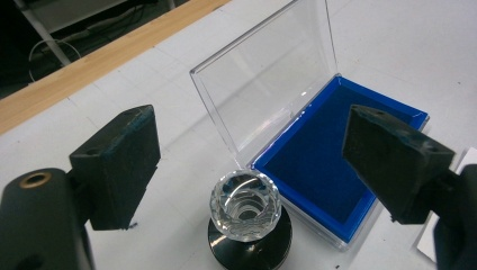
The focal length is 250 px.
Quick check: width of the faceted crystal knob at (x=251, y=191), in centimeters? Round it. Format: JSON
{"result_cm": 3}
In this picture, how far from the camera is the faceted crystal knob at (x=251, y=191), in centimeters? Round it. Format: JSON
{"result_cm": 12}
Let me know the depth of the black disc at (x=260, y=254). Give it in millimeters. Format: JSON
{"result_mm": 140}
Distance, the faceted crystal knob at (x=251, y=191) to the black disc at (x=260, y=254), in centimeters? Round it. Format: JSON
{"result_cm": 5}
